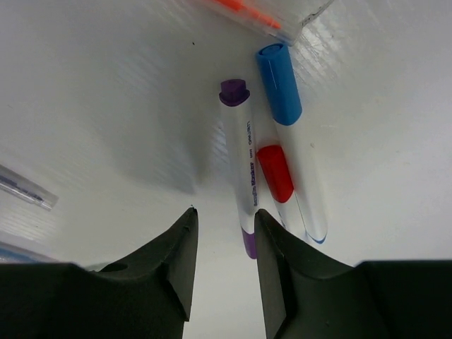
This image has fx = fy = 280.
<question>How far across, left or right, is the blue-capped marker at pixel <273, 58> from the jaws? No need to be exact.</question>
<answer>Around 2 centimetres right.</answer>
<question>How far are the tips of the gripper jaws from the purple cap at pixel <234, 93>? No need to be exact.</question>
<answer>Approximately 7 centimetres.</answer>
<question>Looking at the gripper, is the orange pen off to its left or its right?</question>
<answer>Right!</answer>
<question>sideways move needed to align with the red-capped marker at pixel <270, 155>? No need to be exact.</question>
<answer>Looks like 2 centimetres right.</answer>
